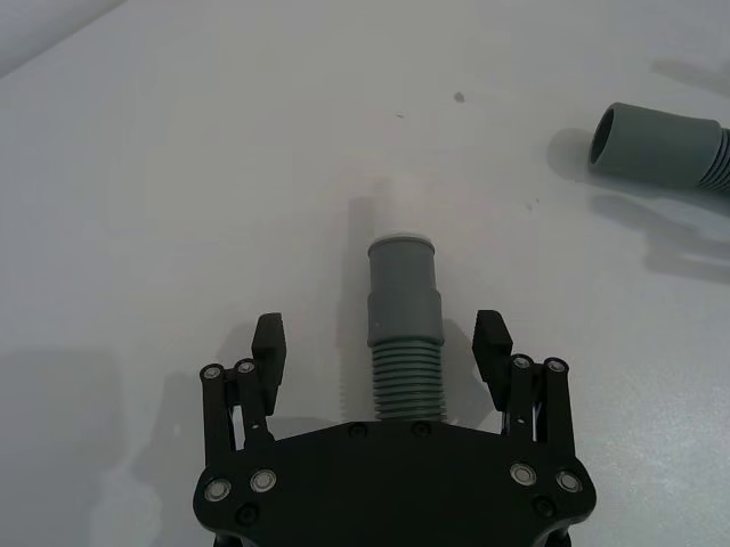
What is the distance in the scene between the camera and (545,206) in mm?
200

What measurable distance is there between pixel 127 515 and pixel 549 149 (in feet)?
0.765

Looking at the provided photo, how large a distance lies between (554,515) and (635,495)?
8.9 centimetres

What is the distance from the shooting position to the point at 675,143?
0.176m

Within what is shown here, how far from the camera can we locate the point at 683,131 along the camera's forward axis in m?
0.176

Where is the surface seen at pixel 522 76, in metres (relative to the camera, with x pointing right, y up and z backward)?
(0.081, 0.101, -0.226)

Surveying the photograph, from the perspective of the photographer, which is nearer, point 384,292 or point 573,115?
point 384,292

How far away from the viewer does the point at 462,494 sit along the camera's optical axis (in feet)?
0.322

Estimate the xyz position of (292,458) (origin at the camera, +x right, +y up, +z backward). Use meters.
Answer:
(-0.017, -0.044, -0.107)

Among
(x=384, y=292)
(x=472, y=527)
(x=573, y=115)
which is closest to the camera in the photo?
(x=472, y=527)

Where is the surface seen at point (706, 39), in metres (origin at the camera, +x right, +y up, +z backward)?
(0.190, 0.131, -0.246)

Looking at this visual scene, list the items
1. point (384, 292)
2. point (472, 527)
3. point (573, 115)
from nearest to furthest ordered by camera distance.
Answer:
point (472, 527) → point (384, 292) → point (573, 115)

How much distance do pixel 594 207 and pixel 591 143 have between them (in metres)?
0.035

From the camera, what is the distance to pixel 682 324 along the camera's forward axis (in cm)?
18.4

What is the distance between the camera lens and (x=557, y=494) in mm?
99

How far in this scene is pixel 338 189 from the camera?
0.680ft

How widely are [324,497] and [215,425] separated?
51 millimetres

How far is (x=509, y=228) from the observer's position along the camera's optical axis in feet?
0.642

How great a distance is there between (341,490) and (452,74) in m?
0.202

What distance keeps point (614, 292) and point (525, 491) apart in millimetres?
118

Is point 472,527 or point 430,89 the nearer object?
point 472,527

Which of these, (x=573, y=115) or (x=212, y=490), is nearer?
(x=212, y=490)

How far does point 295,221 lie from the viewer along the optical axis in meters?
0.202
